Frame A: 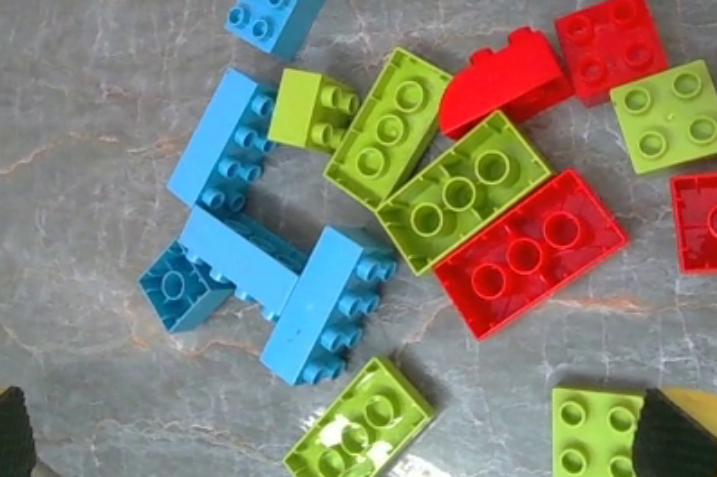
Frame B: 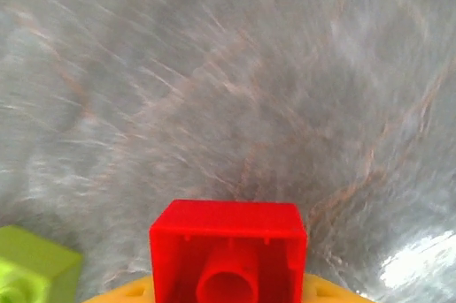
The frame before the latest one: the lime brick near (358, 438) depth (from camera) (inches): 11.4
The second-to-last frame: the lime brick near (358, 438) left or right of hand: right
